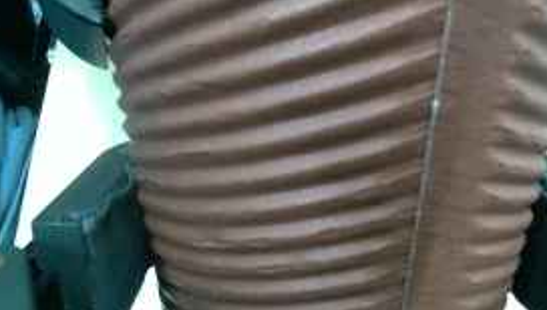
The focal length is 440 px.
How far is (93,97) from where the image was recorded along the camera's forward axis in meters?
0.266

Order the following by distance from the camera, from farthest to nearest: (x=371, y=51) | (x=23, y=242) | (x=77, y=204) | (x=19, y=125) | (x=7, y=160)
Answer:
(x=19, y=125) → (x=7, y=160) → (x=23, y=242) → (x=77, y=204) → (x=371, y=51)

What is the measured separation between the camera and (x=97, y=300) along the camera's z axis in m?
0.068

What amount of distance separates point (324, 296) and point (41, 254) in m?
0.041

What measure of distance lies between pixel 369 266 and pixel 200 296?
0.026 metres

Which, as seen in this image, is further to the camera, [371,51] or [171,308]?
[171,308]

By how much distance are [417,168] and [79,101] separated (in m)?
0.253

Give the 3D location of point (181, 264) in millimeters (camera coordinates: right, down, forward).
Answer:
(-14, 17, 67)

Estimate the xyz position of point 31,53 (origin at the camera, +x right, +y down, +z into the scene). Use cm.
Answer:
(-18.3, -7.7, 32.9)

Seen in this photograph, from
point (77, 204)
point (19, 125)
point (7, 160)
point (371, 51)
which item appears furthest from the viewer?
point (19, 125)

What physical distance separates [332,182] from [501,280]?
0.033m

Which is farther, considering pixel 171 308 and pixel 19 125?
pixel 19 125

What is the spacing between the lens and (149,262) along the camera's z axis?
84mm

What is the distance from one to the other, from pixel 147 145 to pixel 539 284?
0.069 metres

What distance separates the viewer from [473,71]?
5.0 cm

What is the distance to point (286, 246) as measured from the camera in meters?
0.057

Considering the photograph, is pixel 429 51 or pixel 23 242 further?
pixel 23 242

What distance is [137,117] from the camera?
65mm

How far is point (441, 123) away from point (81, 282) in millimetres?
56

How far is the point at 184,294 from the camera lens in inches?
2.75

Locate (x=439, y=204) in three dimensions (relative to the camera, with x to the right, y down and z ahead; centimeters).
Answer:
(2.1, 0.6, 5.6)

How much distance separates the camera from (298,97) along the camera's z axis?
1.97 inches

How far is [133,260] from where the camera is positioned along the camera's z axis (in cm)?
7.8
